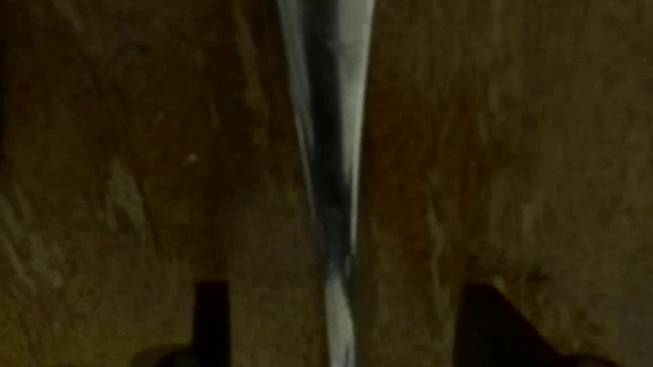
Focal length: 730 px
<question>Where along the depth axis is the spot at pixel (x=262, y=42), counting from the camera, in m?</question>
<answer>0.145 meters</answer>
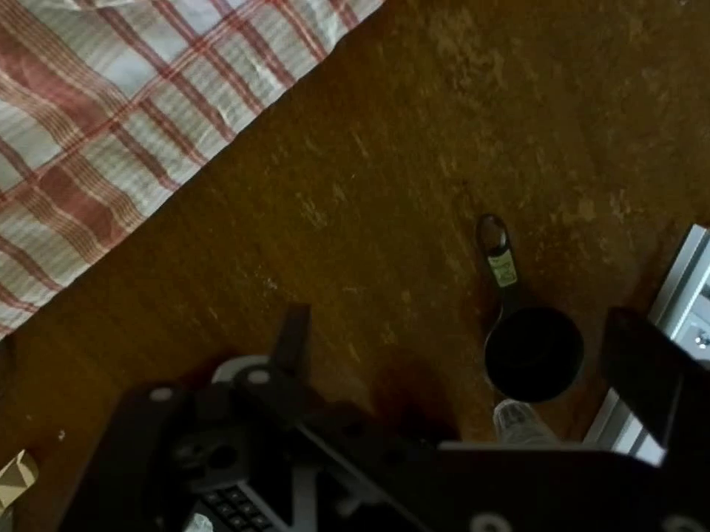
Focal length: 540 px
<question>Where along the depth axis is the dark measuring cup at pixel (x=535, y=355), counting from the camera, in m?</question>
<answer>0.478 meters</answer>
